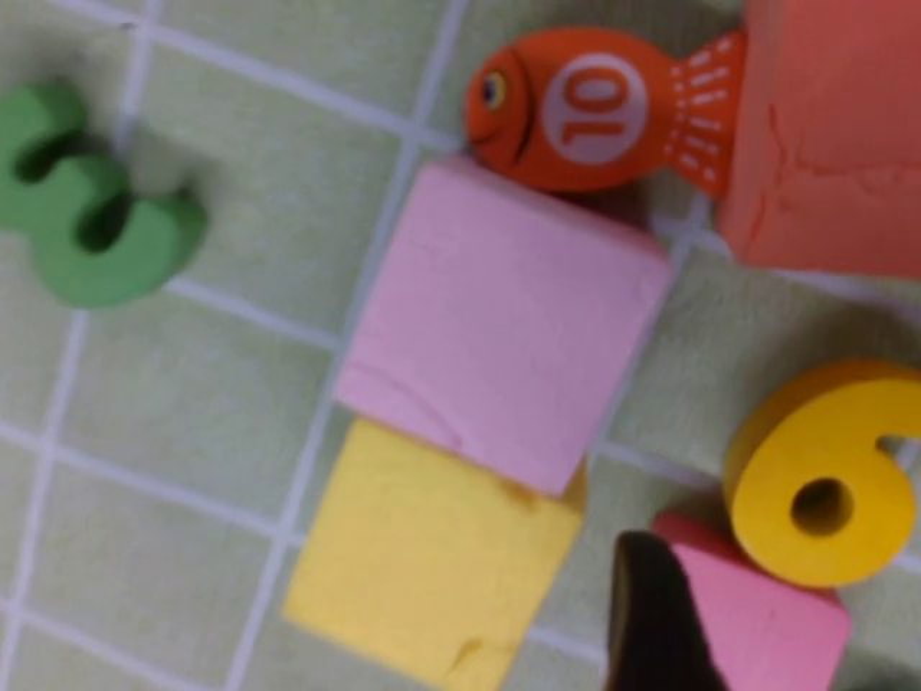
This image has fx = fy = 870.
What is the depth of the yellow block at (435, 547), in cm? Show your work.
True span ≈ 3.6 cm
Endpoints: (321, 503), (548, 591)
Span in the image = √((548 − 321)² + (591 − 503)²) = 243 px
Depth = focal length × true span / span in the image = 870 × 3.6 / 243 = 12.9 cm
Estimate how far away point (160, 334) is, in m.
0.169
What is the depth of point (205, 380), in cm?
17.0
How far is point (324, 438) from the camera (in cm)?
16.9
